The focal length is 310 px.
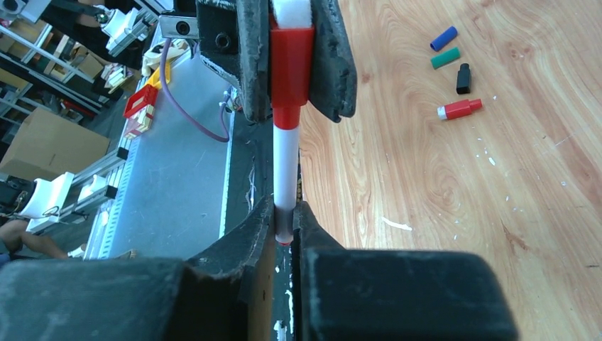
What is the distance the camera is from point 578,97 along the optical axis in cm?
26.2

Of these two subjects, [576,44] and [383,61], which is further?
[383,61]

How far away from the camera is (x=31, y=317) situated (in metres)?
0.029

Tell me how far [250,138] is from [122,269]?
47.8 cm

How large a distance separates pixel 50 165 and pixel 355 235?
336.9 centimetres

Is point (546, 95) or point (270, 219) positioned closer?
point (270, 219)

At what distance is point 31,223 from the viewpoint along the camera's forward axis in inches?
33.09

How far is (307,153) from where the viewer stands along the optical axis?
0.423 m

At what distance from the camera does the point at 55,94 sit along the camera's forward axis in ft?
12.446

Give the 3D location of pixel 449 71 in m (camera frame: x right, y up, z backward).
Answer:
(0.173, 0.111, -0.346)

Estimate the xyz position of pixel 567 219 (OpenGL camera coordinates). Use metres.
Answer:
(0.209, -0.040, -0.234)

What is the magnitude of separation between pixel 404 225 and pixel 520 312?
0.111 metres

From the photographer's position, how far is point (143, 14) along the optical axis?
4.063 ft

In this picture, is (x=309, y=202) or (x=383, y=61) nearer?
(x=309, y=202)

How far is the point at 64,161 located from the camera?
9.427 ft

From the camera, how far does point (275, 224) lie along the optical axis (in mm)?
128

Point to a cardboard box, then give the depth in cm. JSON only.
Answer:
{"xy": [46, 142], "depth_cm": 282.9}

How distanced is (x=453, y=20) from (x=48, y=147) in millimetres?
3519
